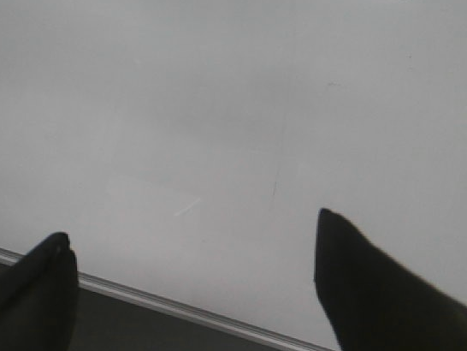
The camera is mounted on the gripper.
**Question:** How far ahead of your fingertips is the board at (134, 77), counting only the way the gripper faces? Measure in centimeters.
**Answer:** Roughly 23.5 centimeters.

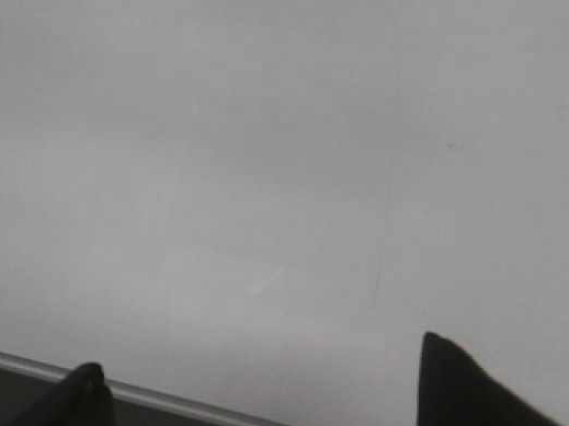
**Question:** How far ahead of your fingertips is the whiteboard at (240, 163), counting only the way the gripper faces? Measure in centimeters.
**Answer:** Roughly 21.4 centimeters.

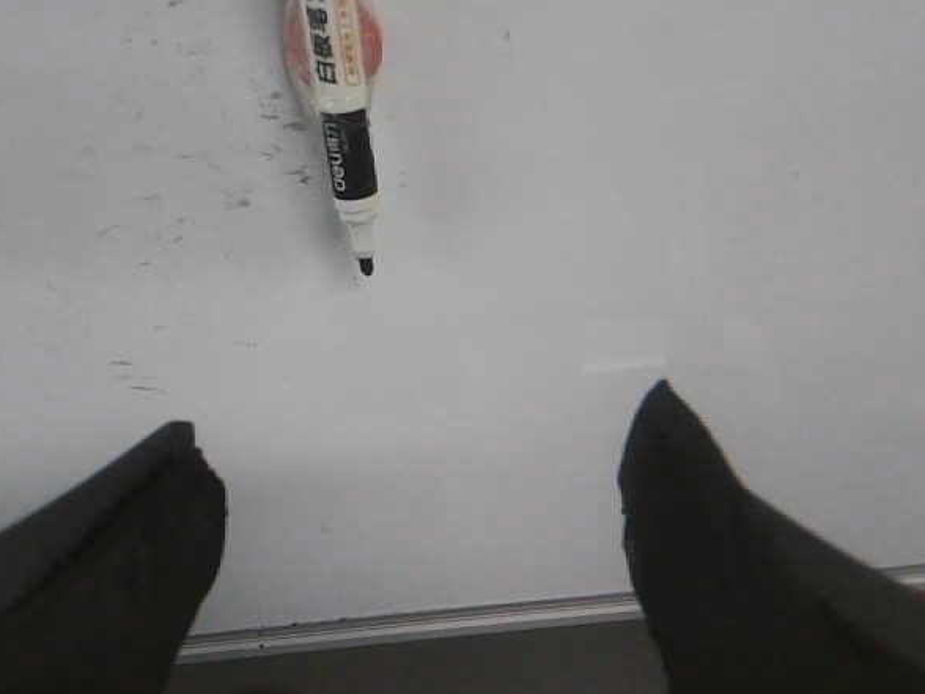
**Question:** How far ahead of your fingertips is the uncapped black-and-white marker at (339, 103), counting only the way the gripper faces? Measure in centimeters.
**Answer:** Roughly 13.4 centimeters.

